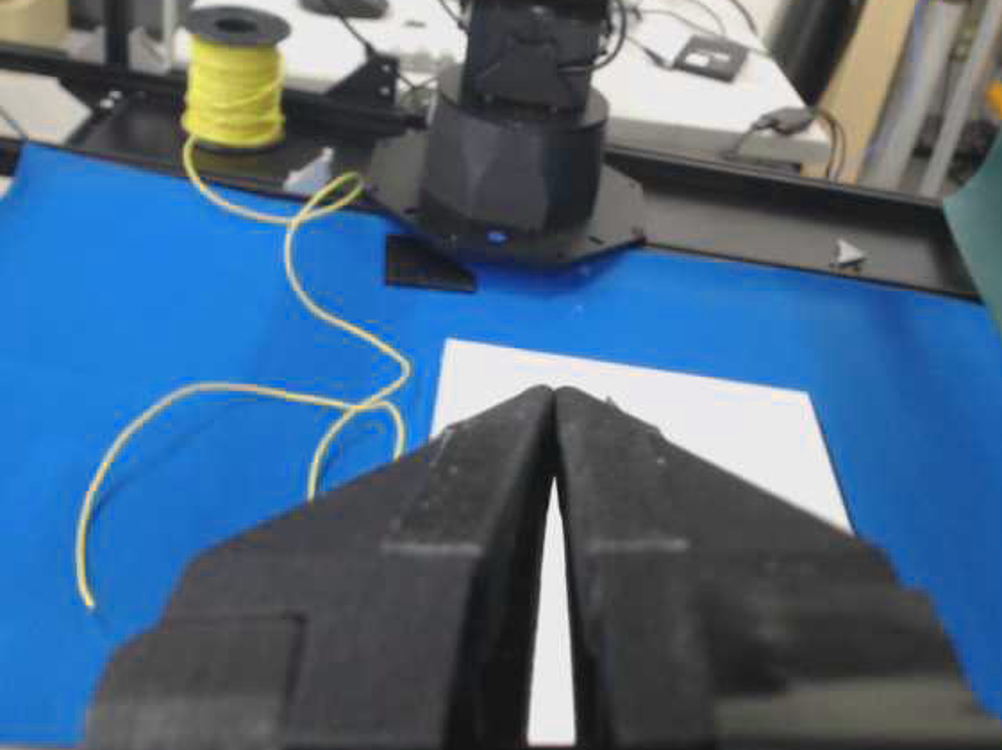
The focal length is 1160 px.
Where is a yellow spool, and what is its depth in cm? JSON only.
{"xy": [238, 79], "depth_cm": 76.3}
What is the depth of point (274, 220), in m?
0.699
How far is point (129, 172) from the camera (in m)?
0.733
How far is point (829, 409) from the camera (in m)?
0.640
